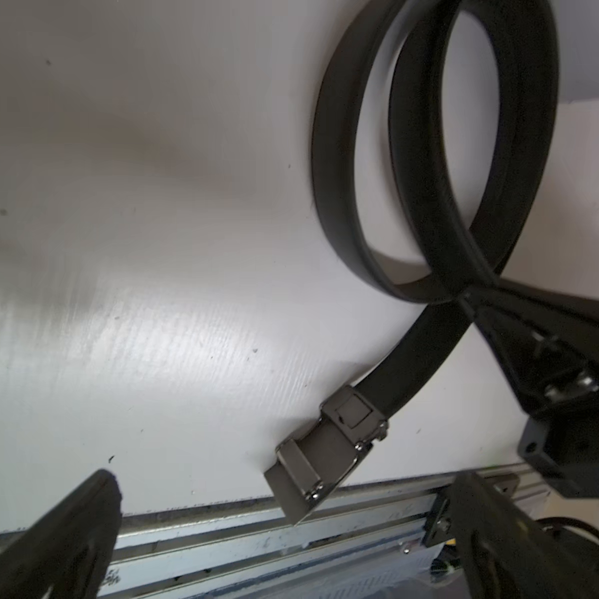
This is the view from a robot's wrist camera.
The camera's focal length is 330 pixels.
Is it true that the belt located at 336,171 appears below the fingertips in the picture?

No

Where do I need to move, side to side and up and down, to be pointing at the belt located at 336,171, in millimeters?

Right by 24 millimetres, then up by 66 millimetres

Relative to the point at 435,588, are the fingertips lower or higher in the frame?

Higher

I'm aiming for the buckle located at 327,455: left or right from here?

Right

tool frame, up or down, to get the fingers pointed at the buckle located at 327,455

Down

